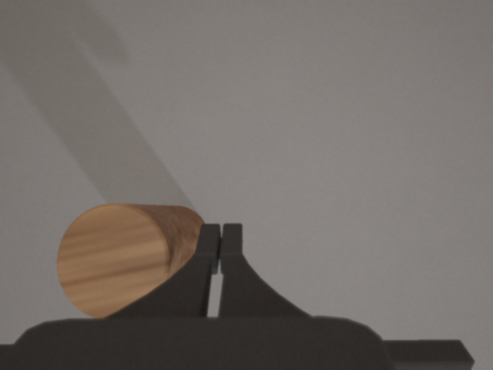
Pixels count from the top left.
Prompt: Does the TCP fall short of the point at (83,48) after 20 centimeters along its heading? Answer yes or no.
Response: no

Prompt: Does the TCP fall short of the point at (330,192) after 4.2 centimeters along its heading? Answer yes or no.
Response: yes

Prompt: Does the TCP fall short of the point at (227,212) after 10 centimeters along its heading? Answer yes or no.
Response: no

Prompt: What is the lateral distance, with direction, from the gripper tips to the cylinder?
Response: left 3.1 centimeters

